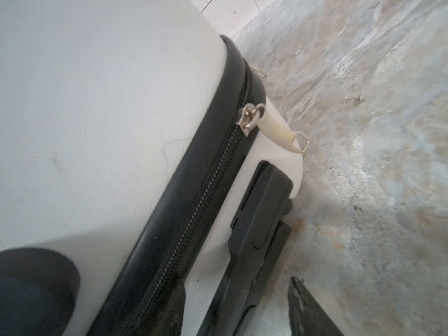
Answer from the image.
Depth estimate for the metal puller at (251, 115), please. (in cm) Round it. 10 cm.
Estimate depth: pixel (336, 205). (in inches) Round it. 6 in.
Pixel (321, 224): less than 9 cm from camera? Nope.
